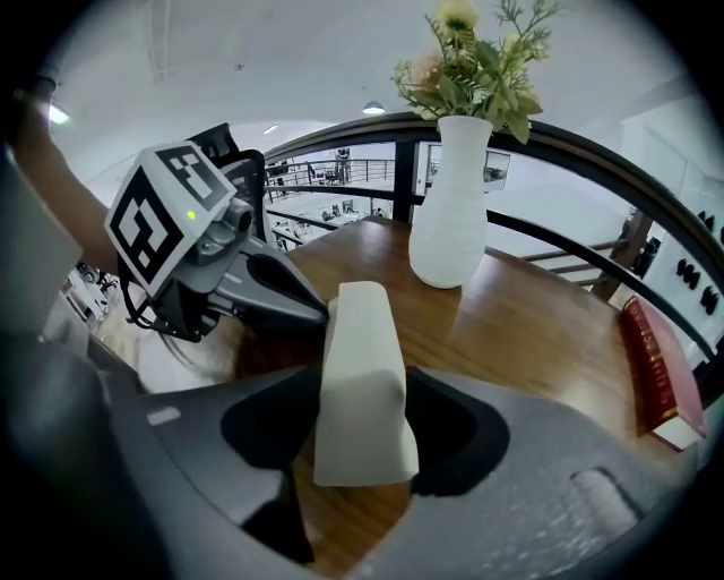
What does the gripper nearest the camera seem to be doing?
Holding a pale, off-white object

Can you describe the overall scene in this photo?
A gripper in the foreground holds a pale object over a wooden table, and a second gripper with black-and-white square markers reaches in from the left. Flowers and a red book are also on the table. Behind it, a dark railing overlooks a bright indoor space.

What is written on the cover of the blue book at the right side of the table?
The book is red, not blue.

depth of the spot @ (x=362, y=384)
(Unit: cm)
9.8

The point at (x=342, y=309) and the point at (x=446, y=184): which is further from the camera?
point at (x=446, y=184)

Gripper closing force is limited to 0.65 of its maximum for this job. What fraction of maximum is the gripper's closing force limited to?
0.65 of maximum

